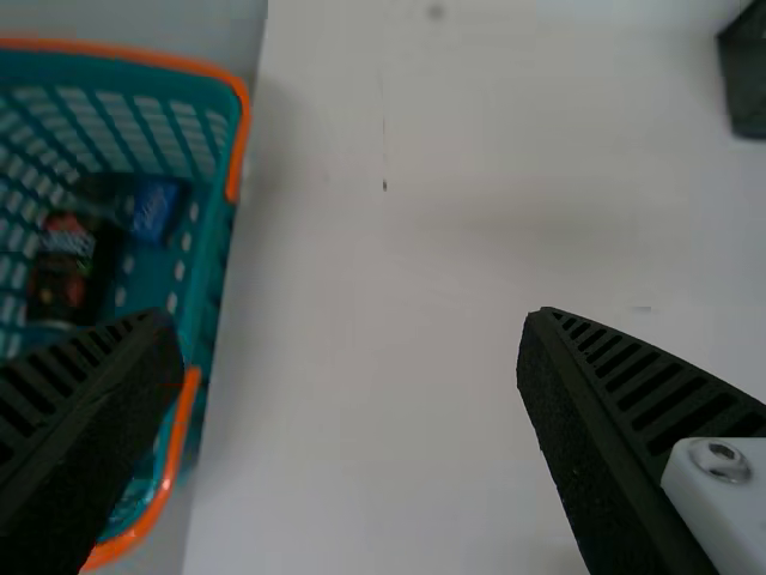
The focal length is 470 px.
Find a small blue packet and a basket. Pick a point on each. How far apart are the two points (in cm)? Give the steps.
Small blue packet: at (158, 194), depth ≈ 52.1 cm
Basket: at (86, 108), depth ≈ 43.8 cm
Offset in the image plane ≈ 7.3 cm
Depth offset = 52.1 - 43.8 = 8.3 cm
Total distance = sqrt(offset in the image plane^2 + depth offset^2) = sqrt(7.3^2 + 8.3^2) = 11.1 cm
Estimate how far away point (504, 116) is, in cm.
46.0
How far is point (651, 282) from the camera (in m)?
0.423
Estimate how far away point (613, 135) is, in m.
0.464
